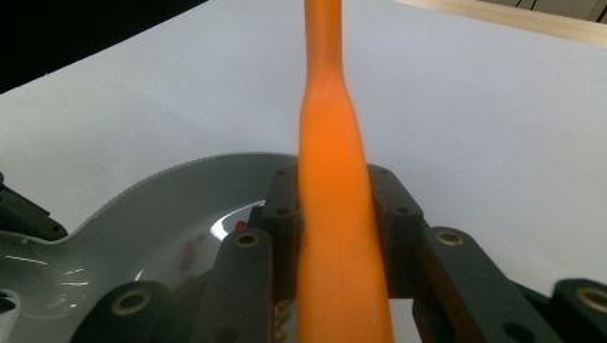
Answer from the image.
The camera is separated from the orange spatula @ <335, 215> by 8 centimetres.
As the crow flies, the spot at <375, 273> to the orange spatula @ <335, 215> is 2 centimetres.
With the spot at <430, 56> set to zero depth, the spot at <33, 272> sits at -14 centimetres.
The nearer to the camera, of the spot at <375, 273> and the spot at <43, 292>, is the spot at <375, 273>.
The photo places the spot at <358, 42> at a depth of 32 centimetres.
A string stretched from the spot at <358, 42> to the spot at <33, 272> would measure 31 centimetres.
